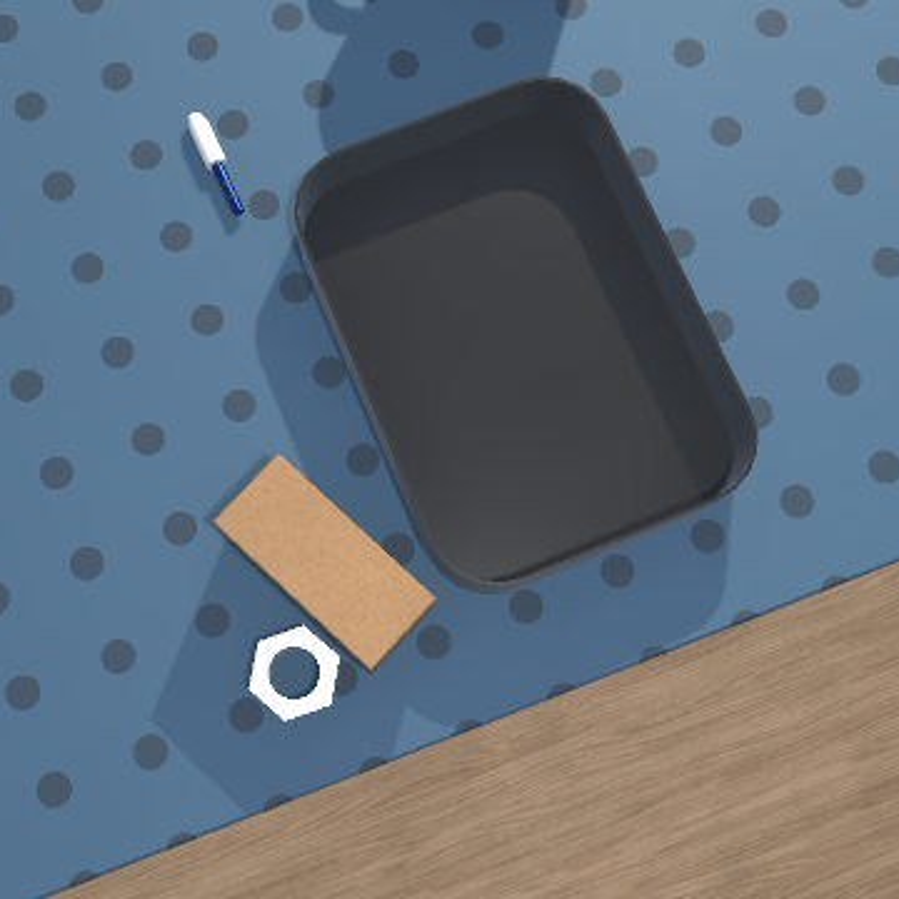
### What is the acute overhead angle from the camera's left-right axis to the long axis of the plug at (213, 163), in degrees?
approx. 64 degrees

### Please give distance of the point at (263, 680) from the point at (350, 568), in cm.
approx. 7.2 cm

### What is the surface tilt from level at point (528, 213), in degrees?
approx. 0 degrees

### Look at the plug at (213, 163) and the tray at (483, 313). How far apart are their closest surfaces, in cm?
approx. 2.9 cm

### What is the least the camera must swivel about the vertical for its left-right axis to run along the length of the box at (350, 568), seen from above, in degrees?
approx. 42 degrees

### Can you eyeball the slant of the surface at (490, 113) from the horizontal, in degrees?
approx. 89 degrees

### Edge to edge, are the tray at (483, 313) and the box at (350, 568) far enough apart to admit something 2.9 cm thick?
no

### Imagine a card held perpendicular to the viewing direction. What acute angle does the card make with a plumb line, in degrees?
approx. 78 degrees

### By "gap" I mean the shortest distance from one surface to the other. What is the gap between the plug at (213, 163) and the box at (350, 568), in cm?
approx. 13.8 cm

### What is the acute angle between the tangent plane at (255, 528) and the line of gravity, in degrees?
approx. 90 degrees

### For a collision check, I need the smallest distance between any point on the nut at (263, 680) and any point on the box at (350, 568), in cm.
approx. 0.4 cm

